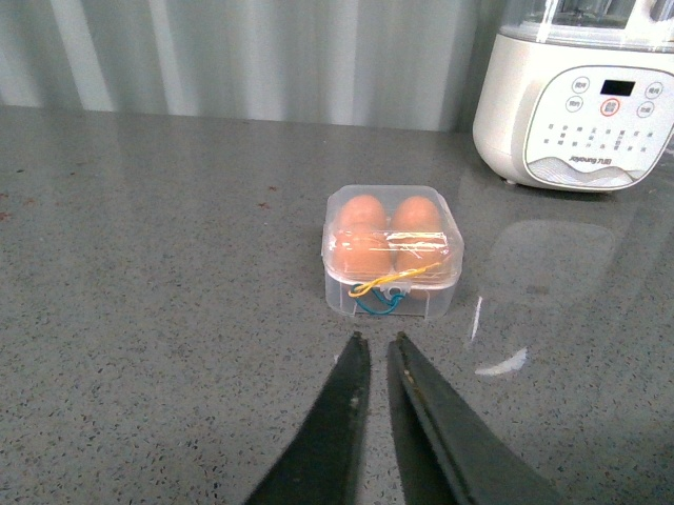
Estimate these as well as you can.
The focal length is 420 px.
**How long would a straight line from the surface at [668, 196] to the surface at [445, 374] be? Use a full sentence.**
The vector from the surface at [668, 196] to the surface at [445, 374] has a length of 45.4 centimeters.

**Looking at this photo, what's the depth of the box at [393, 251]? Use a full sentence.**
Along the camera's viewing axis, the box at [393, 251] is 28.9 centimeters out.

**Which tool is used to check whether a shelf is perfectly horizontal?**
A spirit level is used to check whether a shelf is horizontal.

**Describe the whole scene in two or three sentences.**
A clear plastic container holding orange-brown, egg-shaped items sits on a dark grey speckled surface, with yellow and teal bands at its front. Behind it to the right is a white kitchen appliance with a button panel and a clear upper part, and a pale curtain-like backdrop hangs at the back. Dark gripper fingers reach in from the bottom edge.

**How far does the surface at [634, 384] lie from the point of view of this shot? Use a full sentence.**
Along the camera's viewing axis, the surface at [634, 384] is 26.2 centimeters out.

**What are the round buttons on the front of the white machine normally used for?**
Controlling the machine's settings

